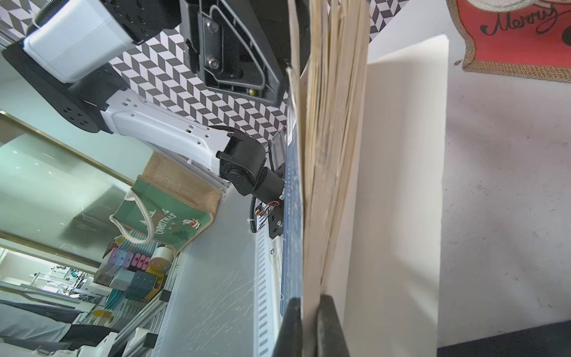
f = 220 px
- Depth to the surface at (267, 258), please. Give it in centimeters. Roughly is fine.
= 38
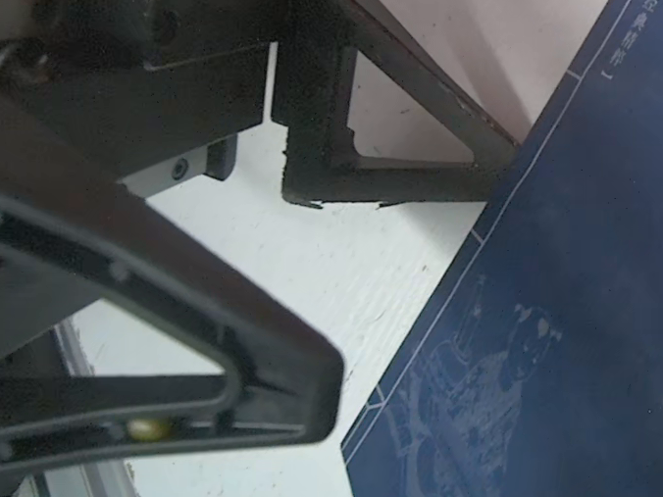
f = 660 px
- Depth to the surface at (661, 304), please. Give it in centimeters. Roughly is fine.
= 12
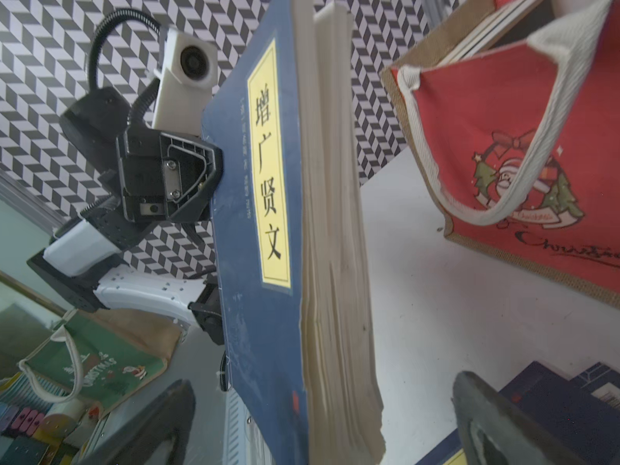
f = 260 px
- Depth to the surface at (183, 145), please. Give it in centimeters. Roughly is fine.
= 20
